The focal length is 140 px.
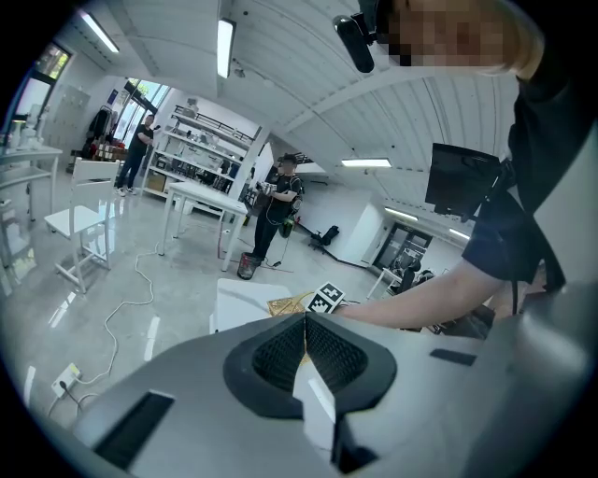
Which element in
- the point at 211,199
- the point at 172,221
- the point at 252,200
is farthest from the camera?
the point at 252,200

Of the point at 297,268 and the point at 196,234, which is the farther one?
the point at 297,268

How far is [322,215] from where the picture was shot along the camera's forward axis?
5591mm

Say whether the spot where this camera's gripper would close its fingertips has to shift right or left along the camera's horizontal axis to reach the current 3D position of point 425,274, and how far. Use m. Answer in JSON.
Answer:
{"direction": "right", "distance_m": 2.517}

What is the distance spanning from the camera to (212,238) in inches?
81.92

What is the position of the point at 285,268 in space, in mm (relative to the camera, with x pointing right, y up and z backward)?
(-267, -464, -2394)

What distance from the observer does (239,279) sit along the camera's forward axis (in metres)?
1.532

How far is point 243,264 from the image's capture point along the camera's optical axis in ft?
5.088

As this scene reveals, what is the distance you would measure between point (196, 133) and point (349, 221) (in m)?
4.969

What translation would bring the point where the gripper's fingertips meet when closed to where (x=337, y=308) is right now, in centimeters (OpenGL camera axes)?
(8.7, -12.1, -23.1)

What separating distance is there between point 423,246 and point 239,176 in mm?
6146

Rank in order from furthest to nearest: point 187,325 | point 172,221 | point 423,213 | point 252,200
point 252,200, point 423,213, point 172,221, point 187,325

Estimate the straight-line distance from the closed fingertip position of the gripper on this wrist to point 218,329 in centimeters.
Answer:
60.4

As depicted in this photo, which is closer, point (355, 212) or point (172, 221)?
point (172, 221)

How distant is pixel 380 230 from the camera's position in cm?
498.8

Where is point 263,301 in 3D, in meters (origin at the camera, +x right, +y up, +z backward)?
(-0.220, -0.355, -0.790)

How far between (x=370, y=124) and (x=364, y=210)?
2.859m

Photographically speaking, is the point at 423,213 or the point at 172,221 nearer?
the point at 172,221

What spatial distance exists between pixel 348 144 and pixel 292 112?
1387 millimetres

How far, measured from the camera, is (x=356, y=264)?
5168 millimetres

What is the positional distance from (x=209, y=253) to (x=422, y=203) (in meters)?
4.904

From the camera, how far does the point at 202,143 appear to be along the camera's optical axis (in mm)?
2216

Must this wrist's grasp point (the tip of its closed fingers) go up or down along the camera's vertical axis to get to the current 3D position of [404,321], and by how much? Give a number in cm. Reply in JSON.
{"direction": "down", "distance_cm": 12.6}

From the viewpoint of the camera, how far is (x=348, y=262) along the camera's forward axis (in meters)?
4.981

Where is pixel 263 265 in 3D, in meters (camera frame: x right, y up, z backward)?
(-0.568, -0.371, -2.115)

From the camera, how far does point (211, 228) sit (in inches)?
95.01

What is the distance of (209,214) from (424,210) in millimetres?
5895
